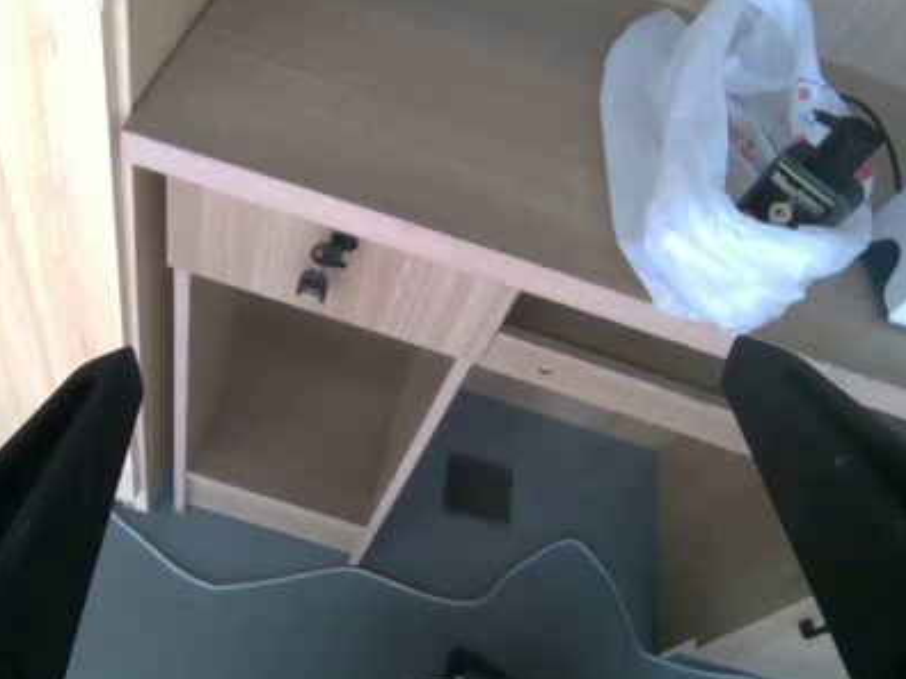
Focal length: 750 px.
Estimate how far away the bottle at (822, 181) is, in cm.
53.6
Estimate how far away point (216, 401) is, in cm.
106.3
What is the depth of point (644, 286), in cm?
58.0
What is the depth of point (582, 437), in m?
1.366
